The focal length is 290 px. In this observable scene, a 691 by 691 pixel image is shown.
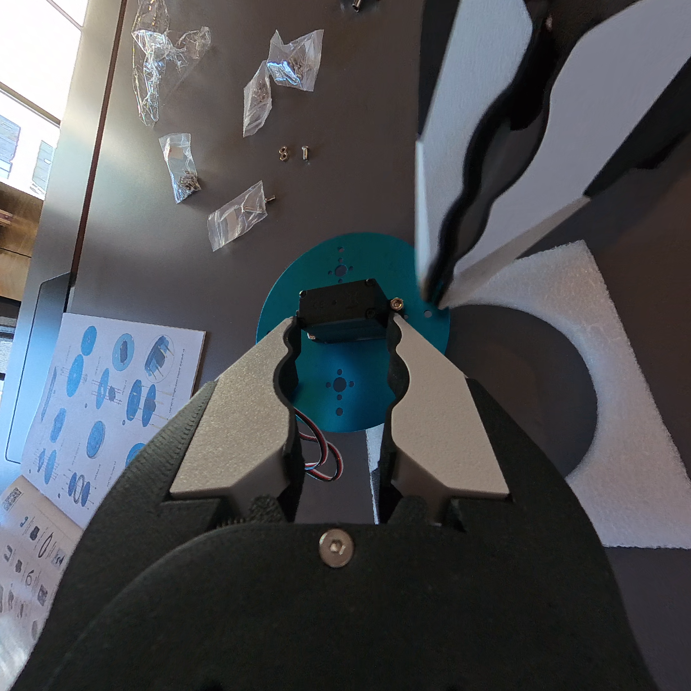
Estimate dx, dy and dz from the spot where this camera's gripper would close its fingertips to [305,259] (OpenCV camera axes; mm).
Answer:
(-26, -42, 36)

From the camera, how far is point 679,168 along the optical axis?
12.8 centimetres

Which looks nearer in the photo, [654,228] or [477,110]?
[477,110]

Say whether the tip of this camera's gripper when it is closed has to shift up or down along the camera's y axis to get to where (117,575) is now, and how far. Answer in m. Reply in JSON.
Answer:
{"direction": "down", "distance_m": 0.054}

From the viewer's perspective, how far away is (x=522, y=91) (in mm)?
96

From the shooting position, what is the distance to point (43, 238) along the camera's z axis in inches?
18.54

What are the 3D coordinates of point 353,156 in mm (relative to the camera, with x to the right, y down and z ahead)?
(6, -139, 212)

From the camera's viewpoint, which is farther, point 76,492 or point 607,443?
point 76,492

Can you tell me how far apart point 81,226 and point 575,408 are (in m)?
0.584

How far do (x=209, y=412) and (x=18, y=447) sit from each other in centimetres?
50.9

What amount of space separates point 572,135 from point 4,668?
60.3cm

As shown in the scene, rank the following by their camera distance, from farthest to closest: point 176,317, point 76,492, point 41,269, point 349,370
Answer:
point 41,269
point 76,492
point 176,317
point 349,370

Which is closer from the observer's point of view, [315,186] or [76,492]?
[315,186]

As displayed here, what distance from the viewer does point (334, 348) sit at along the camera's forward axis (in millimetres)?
167

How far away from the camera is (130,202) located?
0.356 meters

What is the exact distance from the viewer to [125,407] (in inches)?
11.35

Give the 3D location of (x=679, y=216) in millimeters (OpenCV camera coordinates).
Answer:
(145, -56, 126)

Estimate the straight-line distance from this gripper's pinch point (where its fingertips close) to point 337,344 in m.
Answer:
0.020

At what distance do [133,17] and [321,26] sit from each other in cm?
43.6

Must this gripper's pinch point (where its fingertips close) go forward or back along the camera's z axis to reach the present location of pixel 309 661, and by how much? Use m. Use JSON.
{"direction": "back", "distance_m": 0.114}

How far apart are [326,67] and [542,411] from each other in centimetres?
30.0

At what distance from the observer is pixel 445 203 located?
0.369 ft

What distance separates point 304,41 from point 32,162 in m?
4.176

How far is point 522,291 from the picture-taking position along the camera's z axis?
0.465ft

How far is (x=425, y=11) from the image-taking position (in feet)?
0.308

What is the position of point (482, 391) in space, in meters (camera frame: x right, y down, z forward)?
(0.042, 0.014, 0.088)

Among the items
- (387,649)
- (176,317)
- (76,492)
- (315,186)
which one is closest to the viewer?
(387,649)
